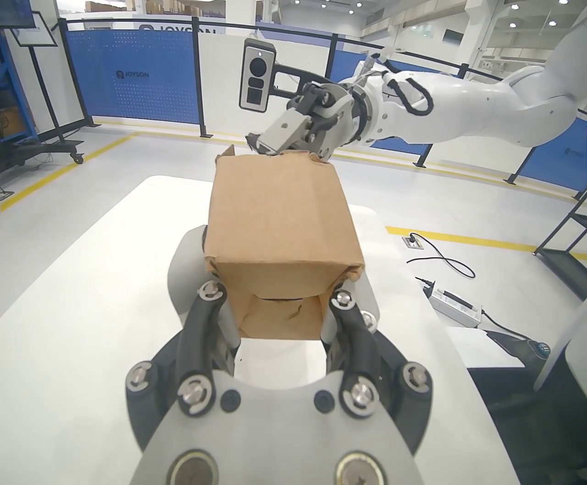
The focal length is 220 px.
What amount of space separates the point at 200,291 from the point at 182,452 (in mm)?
52

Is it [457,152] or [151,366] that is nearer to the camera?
[151,366]

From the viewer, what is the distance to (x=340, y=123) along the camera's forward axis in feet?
0.717

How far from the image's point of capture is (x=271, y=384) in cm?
23.5

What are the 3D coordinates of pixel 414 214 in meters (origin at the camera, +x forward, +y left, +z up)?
(1.904, -1.185, 0.285)

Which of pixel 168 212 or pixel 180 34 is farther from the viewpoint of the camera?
pixel 180 34

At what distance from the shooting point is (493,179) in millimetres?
2806

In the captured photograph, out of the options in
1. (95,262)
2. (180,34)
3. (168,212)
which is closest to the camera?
(95,262)

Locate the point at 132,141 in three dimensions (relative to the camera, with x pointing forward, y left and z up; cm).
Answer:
(242.4, 168.7, 120.2)

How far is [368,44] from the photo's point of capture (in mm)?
2168

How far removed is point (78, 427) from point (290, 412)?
0.820ft

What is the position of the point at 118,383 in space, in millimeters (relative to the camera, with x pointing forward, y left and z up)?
(211, 165, -138)

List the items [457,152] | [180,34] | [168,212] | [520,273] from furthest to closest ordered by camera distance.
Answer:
[457,152] > [180,34] > [520,273] > [168,212]

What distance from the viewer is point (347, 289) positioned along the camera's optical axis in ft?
0.320

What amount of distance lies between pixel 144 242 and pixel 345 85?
0.378m

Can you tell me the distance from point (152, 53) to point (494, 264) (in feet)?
12.246

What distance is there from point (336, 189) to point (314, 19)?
6.027m

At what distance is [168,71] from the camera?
7.673 ft

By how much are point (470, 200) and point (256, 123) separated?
256.5 cm

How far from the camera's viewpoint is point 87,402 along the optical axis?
0.631 ft

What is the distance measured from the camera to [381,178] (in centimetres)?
243.7

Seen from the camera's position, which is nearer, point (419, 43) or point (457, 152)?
point (457, 152)

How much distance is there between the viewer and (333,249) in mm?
97
